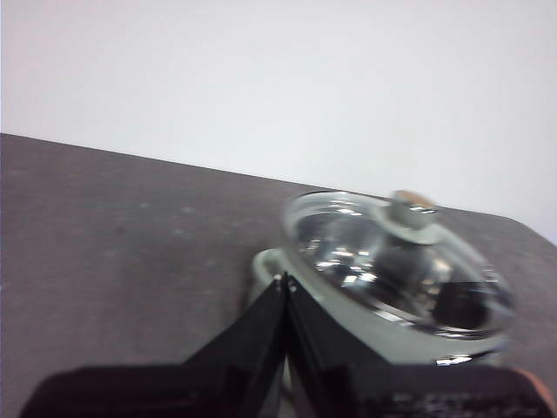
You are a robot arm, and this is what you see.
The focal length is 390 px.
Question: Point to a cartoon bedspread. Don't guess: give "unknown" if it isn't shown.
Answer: unknown

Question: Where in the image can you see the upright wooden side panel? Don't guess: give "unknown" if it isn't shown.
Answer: unknown

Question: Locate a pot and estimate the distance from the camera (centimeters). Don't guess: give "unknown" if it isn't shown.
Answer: (348, 319), 30.8 cm

